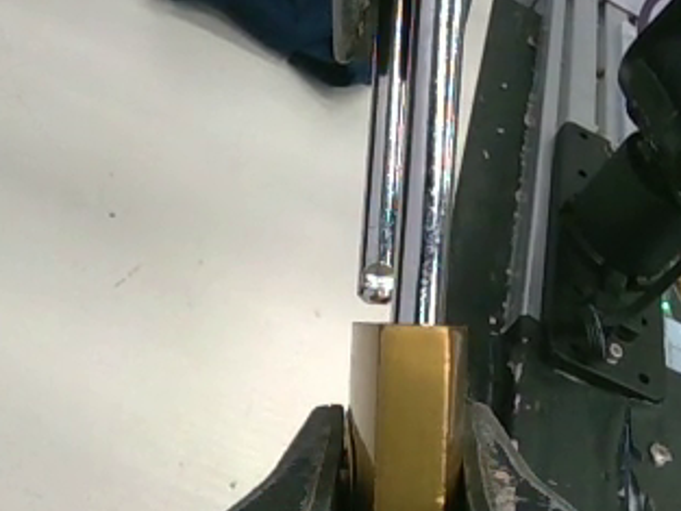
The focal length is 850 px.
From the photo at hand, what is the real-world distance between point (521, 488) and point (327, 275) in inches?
11.46

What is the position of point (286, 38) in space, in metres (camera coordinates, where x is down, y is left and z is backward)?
(-0.115, 0.028, -0.465)

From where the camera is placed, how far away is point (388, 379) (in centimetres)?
9.7

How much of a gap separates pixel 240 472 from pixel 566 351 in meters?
0.17

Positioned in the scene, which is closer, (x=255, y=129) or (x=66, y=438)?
(x=66, y=438)

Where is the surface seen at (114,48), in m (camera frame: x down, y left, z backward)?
(-0.100, 0.109, -0.430)

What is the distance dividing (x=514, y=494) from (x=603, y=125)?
1.676 ft

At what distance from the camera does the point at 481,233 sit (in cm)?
46.6

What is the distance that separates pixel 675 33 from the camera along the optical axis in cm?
37.8

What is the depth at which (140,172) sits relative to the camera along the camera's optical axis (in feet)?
1.26

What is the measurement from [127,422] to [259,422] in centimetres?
4.9

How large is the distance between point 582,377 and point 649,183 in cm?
10.1

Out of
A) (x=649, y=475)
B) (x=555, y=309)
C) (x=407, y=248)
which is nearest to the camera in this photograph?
(x=407, y=248)

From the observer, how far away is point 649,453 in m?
0.38

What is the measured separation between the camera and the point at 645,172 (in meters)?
0.41

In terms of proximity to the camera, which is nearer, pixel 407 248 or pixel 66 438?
pixel 407 248

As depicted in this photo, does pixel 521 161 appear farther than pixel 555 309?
Yes

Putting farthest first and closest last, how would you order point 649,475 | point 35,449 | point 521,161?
point 521,161, point 649,475, point 35,449

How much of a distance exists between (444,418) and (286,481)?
2.2cm

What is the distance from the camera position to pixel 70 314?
32.7 cm

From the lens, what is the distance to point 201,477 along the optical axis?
30.4 cm

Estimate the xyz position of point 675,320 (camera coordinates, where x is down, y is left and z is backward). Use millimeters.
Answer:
(37, -189, -463)

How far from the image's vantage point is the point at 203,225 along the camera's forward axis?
38.0cm
